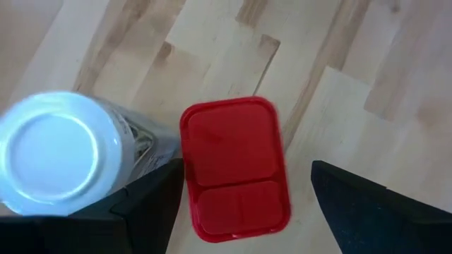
Prompt: width of the red tin? No need to be exact. Answer in a sentence.
Response: The width of the red tin is 5 centimetres.

Prompt: distance camera the red tin
No need to be exact. Answer in a sentence.
Response: From the lens, the red tin is about 11 centimetres away.

